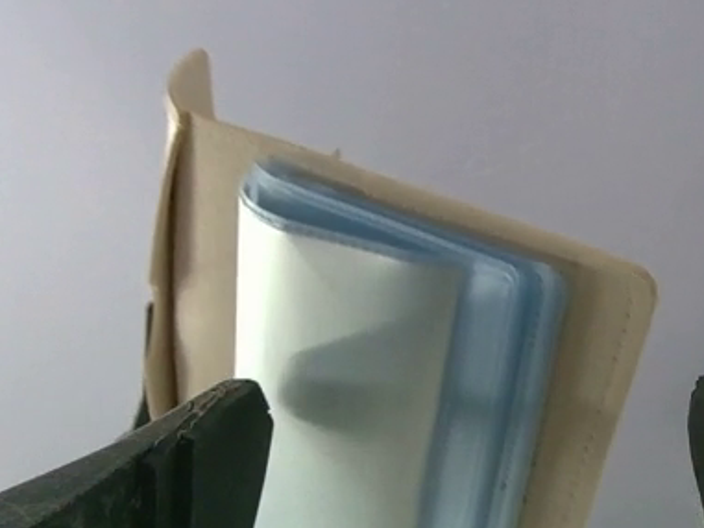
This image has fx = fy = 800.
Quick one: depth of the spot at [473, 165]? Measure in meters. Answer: 0.598 m
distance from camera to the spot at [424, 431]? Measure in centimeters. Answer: 15.1 cm
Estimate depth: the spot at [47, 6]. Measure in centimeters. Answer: 66.7 cm
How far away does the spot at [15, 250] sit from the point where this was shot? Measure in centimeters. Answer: 74.3 cm
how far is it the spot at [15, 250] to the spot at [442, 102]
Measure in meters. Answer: 0.393 m
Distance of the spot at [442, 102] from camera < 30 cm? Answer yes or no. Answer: No
